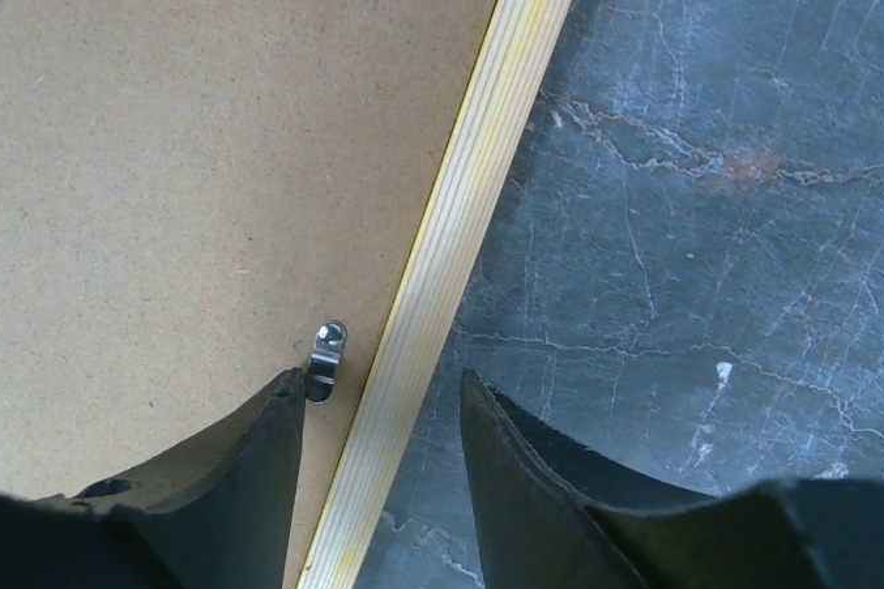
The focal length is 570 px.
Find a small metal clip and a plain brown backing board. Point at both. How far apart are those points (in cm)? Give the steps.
Small metal clip: pixel (329, 342), depth ~ 15.3 cm
Plain brown backing board: pixel (137, 170), depth ~ 14.3 cm
Difference in the image plane ~ 6.5 cm
Depth difference = 15.3 - 14.3 = 1.0 cm
Straight-line distance = sqrt(difference in the image plane**2 + depth difference**2) = sqrt(6.5**2 + 1.0**2) = 6.6 cm
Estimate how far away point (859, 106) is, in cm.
14.1
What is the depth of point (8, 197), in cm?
14.6
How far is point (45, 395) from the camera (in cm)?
15.9
